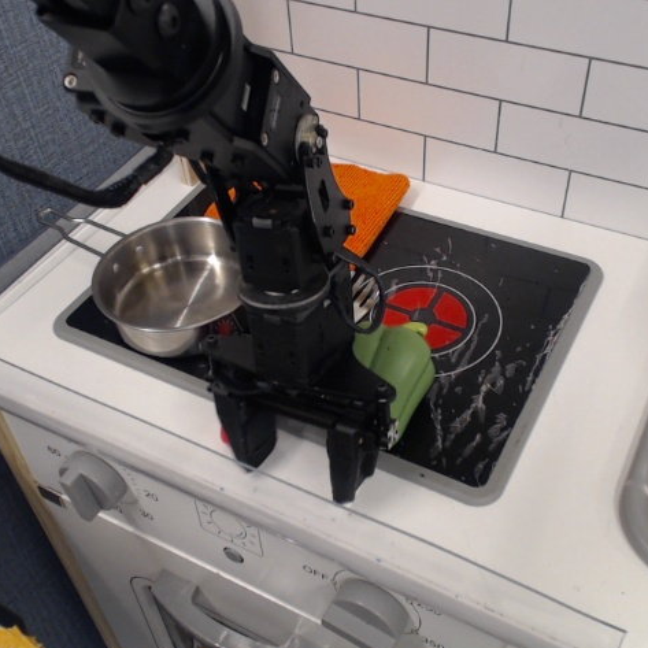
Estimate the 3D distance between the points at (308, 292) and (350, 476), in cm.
8.9
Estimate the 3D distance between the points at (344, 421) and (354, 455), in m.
0.016
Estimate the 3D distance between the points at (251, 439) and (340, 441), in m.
0.063
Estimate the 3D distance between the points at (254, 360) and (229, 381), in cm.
2.7
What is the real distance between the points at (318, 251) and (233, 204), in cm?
4.1
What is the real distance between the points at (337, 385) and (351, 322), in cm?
3.7
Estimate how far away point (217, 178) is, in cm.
32.7
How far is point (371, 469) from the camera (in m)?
0.402
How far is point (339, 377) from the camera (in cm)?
36.9
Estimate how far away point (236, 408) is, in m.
0.392
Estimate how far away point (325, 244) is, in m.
0.334
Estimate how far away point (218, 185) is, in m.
0.328
